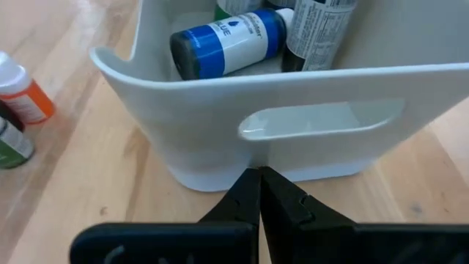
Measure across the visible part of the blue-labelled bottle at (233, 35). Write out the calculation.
True size ~ 3.4 cm
Opposite edges: (228, 18), (242, 67)
Size in the image = sqrt((242 - 228)**2 + (67 - 18)**2) = 51 px
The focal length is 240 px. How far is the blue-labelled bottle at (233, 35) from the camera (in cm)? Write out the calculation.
Depth = focal length * true size / size in the image = 240 * 3.4 / 51 = 16.0 cm
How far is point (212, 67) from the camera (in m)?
0.156
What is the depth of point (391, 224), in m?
0.035
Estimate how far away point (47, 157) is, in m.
0.138
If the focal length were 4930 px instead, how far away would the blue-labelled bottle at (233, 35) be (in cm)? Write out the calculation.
Depth = focal length * true size / size in the image = 4930 * 3.4 / 51 = 328.7 cm
